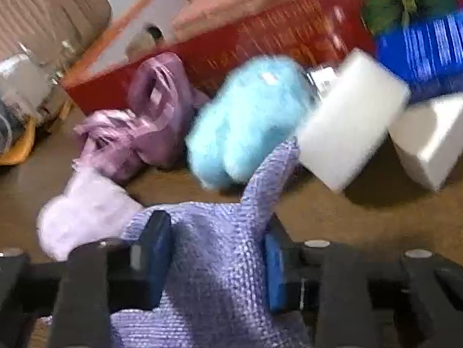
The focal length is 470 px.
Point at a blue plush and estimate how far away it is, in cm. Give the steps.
Pixel: (266, 97)
Opposite edges: (194, 174), (298, 65)
Apparent span = sqrt((298 - 194)**2 + (174 - 65)**2) = 151 px
Real span ~ 8.6 cm
Distance from the camera = focal length * real span / apparent span = 470 * 8.6 / 151 = 26.8 cm
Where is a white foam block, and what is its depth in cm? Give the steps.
Pixel: (350, 122)
Opposite edges: (315, 175), (385, 68)
Apparent span = sqrt((385 - 315)**2 + (175 - 68)**2) = 128 px
Real span ~ 5.5 cm
Distance from the camera = focal length * real span / apparent span = 470 * 5.5 / 128 = 20.2 cm
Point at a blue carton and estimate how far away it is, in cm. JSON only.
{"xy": [462, 51], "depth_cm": 21.4}
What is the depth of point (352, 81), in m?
0.193
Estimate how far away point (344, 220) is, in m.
0.209
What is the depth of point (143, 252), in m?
0.107
